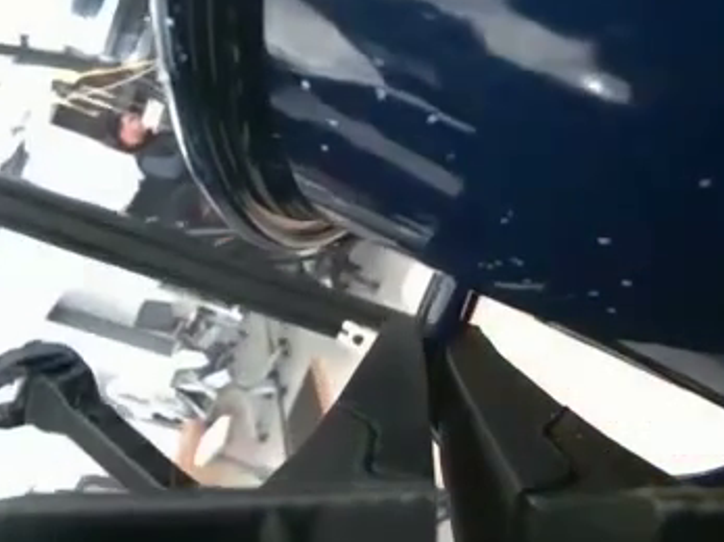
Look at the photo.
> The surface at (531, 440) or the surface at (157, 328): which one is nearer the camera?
the surface at (531, 440)
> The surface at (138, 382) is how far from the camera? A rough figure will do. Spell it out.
three hundred sixty-seven centimetres
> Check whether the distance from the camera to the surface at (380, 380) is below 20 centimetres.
yes
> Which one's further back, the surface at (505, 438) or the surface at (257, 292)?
the surface at (257, 292)
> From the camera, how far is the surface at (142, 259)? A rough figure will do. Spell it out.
fifty-six centimetres
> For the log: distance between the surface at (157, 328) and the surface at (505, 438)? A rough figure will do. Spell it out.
three hundred ninety-eight centimetres
